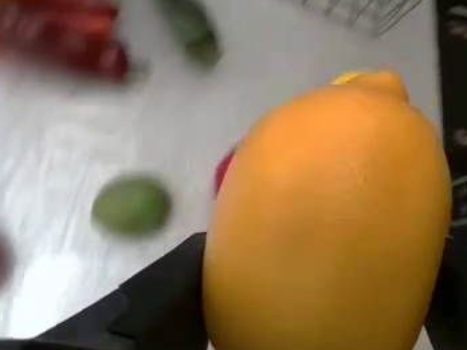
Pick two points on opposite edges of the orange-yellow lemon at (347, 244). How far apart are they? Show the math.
Real size ≈ 4.8 cm
Edges: (205, 244), (444, 244)
Apparent size = 444 - 205 = 239 px
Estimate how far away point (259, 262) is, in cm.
8.2
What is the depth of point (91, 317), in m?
0.065
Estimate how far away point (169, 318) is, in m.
0.071
